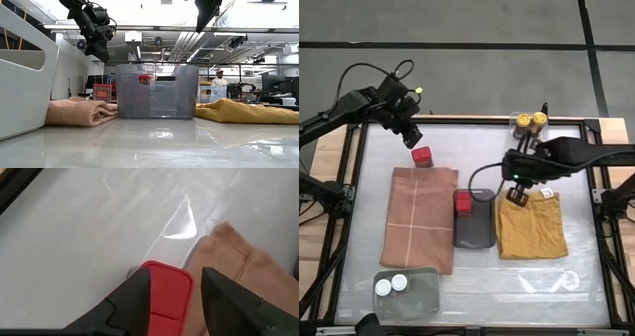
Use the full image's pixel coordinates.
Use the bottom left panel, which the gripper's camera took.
Please report the left/right offset of the tin at column 165, row 305 from the gripper. Taken left-right from the claw, the tin at column 165, row 305 is located 0.2 cm left.
Find the depth of the tin at column 165, row 305. In this image, the depth of the tin at column 165, row 305 is roughly 20.2 cm.
Determine, in the wrist camera frame, whether the TCP must shift up or down to point straight at the tin at column 165, row 305. In the wrist camera frame, the gripper points at the tin at column 165, row 305 by going down.
